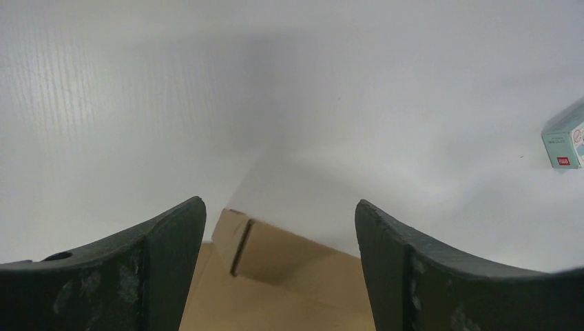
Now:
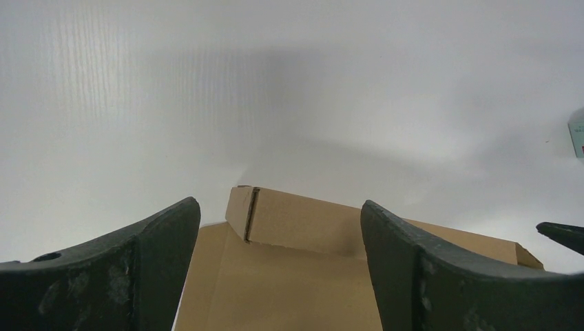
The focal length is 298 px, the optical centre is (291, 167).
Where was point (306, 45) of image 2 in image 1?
[255, 101]
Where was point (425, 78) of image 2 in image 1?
[387, 114]
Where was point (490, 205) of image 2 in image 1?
[469, 232]
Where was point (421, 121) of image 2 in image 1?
[387, 159]
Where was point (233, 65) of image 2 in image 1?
[177, 135]
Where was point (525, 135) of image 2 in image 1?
[499, 154]
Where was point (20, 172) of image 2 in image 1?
out of view
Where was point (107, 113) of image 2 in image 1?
[44, 210]
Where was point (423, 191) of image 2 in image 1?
hidden
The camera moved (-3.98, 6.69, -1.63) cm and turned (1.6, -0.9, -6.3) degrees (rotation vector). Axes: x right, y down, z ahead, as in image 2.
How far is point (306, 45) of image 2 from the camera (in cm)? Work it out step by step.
Match in image 1: (255, 101)
Lens distortion: small
Without the rotation = (255, 101) rotated by (-1.6, 0.9, 6.3) degrees = (267, 106)
Shift in y = 106 - 45 = 61 px
Pixels from centre = 106 - 167 = -61 px
Depth = (focal length × move down - pixels from centre × move ahead) / shift = (298 × 6.69 - (-61) × (-1.63)) / 61 = (1993.62 - 99.43) / 61 = 1894.19 / 61 = 31.1 cm
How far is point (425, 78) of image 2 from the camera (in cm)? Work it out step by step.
Match in image 1: (387, 114)
Lens distortion: small
Without the rotation = (387, 114) rotated by (-1.6, 0.9, 6.3) degrees = (397, 133)
Shift in y = 133 - 78 = 55 px
Pixels from centre = 133 - 167 = -34 px
Depth = (focal length × move down - pixels from centre × move ahead) / shift = (298 × 6.69 - (-34) × (-1.63)) / 55 = (1993.62 - 55.42) / 55 = 1938.2 / 55 = 35.2 cm
